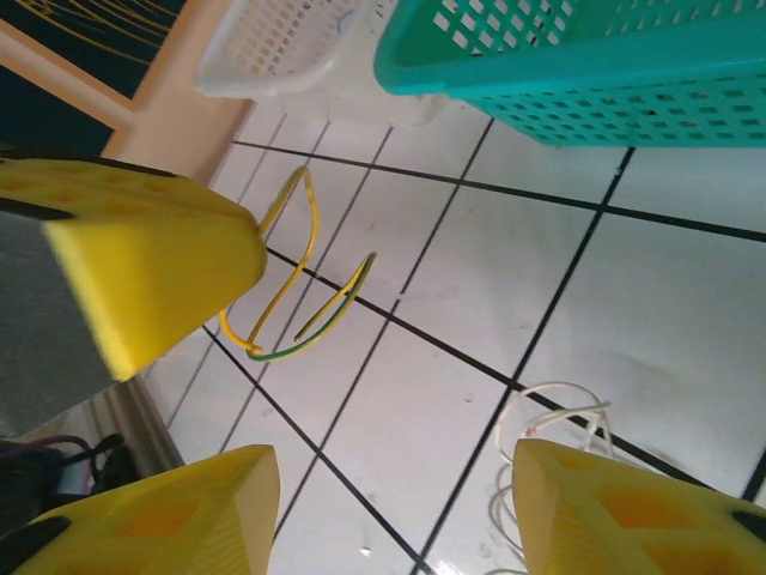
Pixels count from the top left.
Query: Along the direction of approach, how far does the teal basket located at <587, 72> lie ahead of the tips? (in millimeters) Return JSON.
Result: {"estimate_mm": 90}
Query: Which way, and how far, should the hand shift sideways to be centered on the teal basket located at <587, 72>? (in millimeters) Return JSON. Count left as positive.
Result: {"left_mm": -60}
